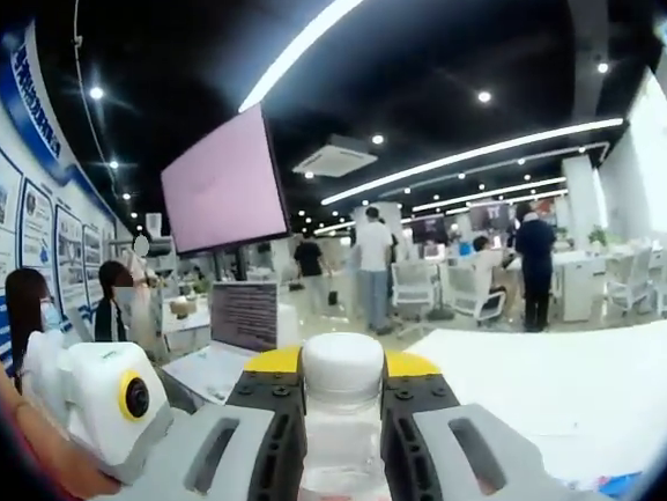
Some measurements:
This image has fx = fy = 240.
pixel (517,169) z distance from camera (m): 4.247
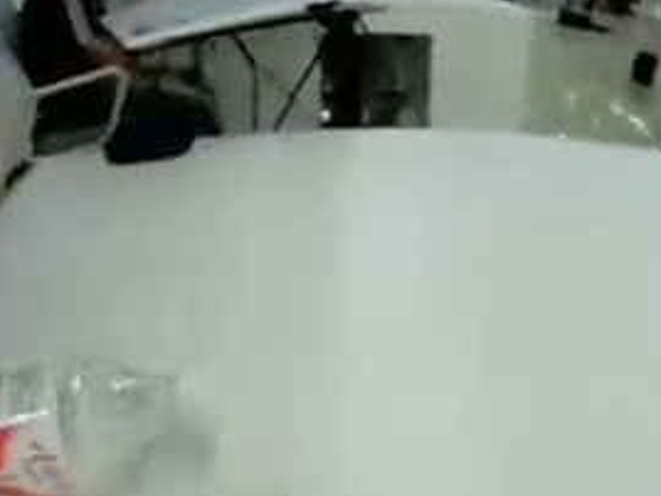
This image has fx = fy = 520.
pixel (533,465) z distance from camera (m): 0.222
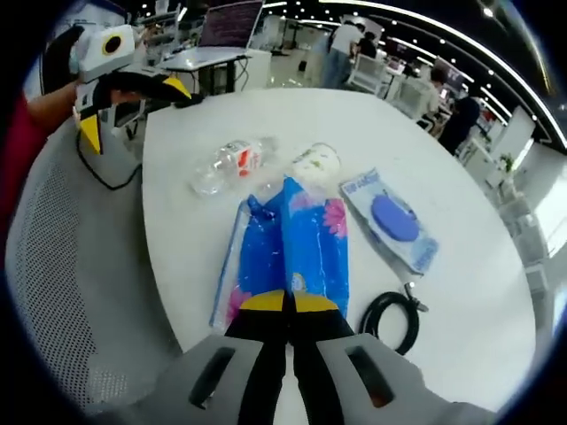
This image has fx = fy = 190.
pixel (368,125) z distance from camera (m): 0.554
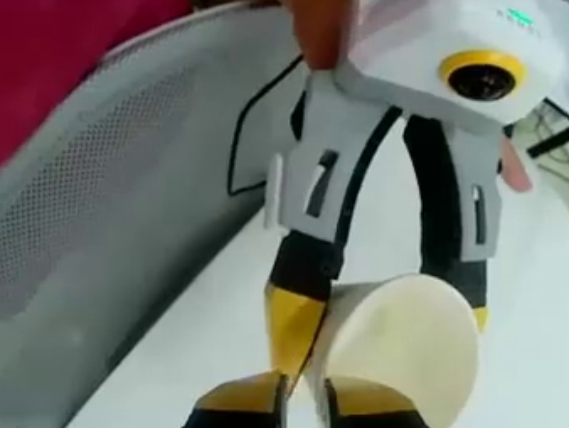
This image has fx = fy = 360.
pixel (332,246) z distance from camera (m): 0.133
